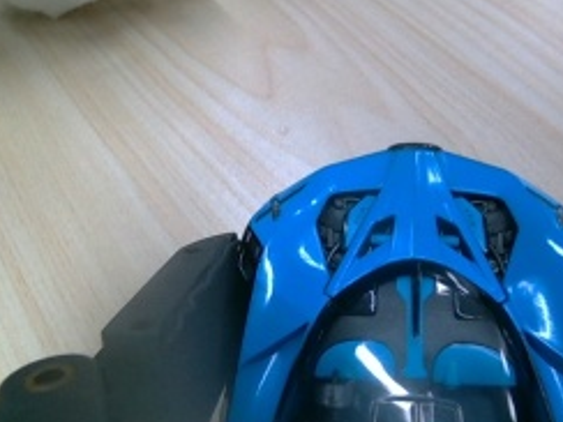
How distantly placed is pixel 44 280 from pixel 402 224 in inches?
4.04

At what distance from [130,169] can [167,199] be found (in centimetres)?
1.7

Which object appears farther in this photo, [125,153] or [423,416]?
[125,153]

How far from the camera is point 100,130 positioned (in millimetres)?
167

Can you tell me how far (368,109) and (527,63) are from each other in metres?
0.053

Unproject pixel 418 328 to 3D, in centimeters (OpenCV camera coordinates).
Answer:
(2.0, 1.8, 7.2)

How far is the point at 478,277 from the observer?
0.074 m

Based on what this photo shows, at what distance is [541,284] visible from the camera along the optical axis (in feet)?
0.237

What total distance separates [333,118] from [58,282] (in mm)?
88

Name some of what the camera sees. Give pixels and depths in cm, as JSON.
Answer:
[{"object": "blue toy car", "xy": [416, 305], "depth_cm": 7.4}]

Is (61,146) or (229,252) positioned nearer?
(229,252)

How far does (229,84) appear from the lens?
0.547ft

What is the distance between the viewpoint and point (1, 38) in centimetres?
19.9

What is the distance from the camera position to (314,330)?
76 mm

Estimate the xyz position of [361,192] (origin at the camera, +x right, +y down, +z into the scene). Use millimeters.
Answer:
(14, -3, 89)

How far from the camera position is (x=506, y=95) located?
14.4cm

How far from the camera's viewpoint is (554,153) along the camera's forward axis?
0.131 metres

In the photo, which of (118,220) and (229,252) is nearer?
(229,252)
